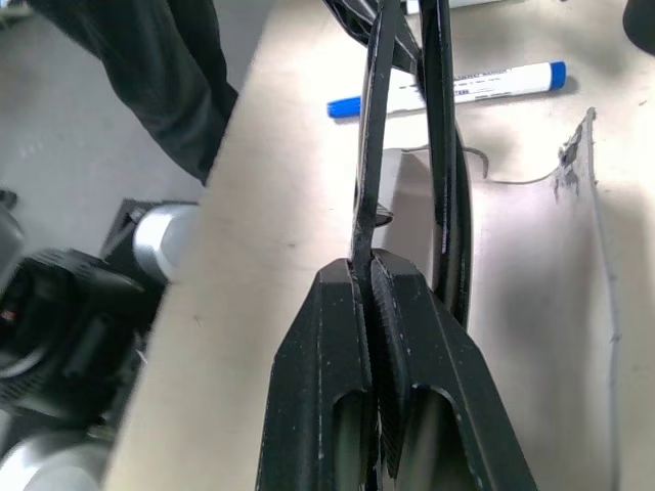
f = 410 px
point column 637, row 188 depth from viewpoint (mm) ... 178
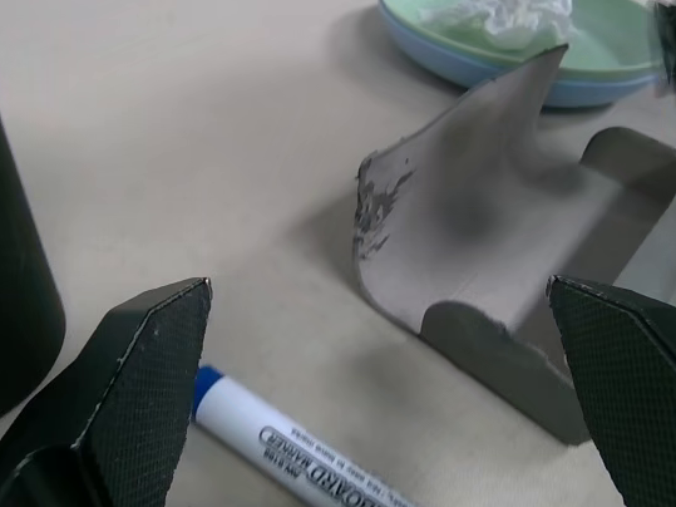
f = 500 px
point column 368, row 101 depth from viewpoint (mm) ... 269
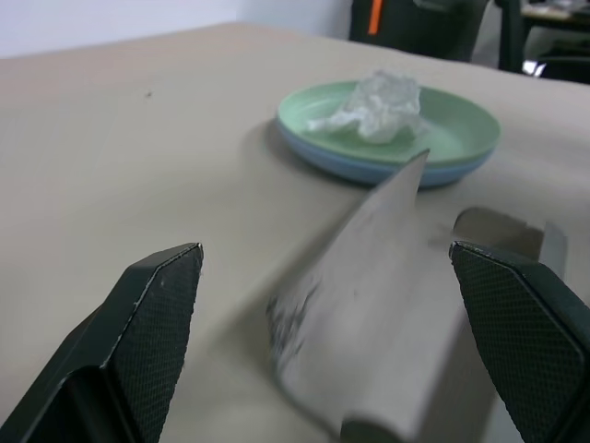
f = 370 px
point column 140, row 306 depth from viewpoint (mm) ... 67
